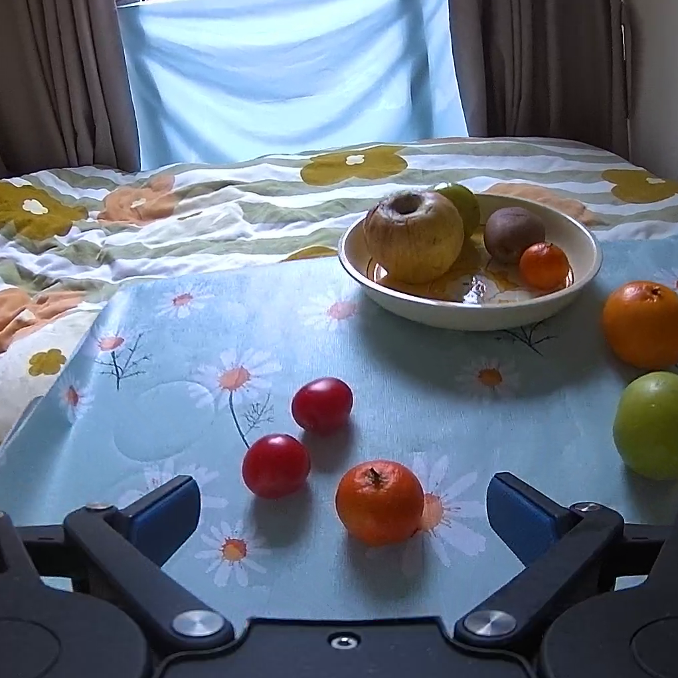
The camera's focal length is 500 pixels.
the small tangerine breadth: 0.039 m.
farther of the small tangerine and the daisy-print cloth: The daisy-print cloth.
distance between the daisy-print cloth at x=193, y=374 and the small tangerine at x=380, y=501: 0.181 m.
